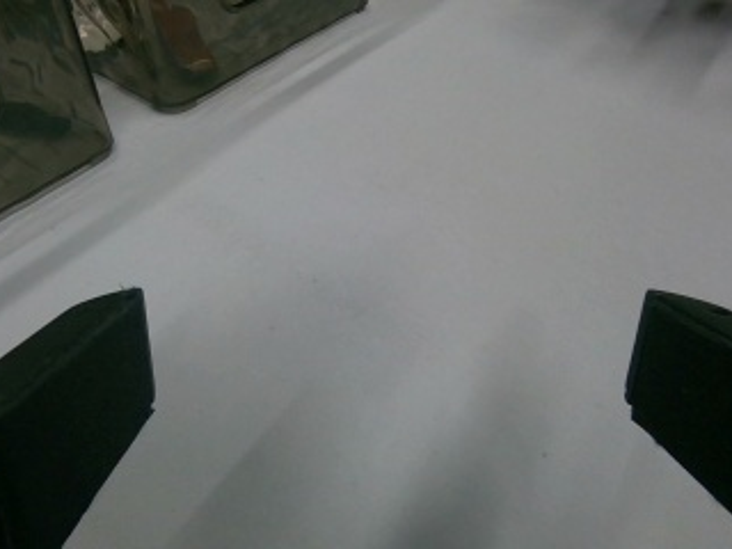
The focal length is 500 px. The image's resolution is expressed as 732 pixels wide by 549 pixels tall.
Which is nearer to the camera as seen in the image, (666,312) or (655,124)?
(666,312)

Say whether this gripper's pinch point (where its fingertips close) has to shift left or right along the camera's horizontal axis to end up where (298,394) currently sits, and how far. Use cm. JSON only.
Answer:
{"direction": "left", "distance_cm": 2.3}

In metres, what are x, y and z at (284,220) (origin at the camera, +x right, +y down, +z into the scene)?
(-0.028, -0.019, 0.173)

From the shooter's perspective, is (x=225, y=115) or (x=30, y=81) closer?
(x=30, y=81)

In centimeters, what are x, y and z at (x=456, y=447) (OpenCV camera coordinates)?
(2.3, 4.5, 12.9)

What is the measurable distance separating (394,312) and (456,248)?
0.036 meters

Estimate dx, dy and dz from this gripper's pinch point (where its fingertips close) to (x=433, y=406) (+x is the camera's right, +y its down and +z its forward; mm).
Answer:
(13, 28, 22)

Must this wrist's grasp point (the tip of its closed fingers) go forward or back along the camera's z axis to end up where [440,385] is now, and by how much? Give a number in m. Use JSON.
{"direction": "forward", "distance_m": 0.026}

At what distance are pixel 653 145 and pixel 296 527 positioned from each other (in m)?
0.217

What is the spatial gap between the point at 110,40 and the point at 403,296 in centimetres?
15.4

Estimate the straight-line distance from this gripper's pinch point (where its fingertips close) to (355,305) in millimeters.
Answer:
41

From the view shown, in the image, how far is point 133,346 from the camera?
0.077 m

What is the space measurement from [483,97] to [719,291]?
128 millimetres

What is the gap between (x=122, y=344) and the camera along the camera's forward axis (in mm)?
75

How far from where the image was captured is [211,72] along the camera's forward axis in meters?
0.207

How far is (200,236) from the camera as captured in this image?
16.4 cm

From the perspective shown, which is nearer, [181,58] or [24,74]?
[24,74]

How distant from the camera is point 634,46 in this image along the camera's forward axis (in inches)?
11.35

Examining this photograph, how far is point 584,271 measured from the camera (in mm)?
173

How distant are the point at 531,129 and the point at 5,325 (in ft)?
0.696

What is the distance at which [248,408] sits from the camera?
0.130m

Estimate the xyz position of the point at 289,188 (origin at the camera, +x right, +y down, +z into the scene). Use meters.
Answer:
(-0.028, -0.032, 0.184)

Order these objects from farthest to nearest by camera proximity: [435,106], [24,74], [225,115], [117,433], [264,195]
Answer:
[435,106], [225,115], [264,195], [24,74], [117,433]

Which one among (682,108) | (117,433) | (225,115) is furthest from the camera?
(682,108)

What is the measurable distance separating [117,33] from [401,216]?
0.130 metres

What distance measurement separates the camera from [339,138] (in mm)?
206

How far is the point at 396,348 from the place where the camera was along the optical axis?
14.6 centimetres
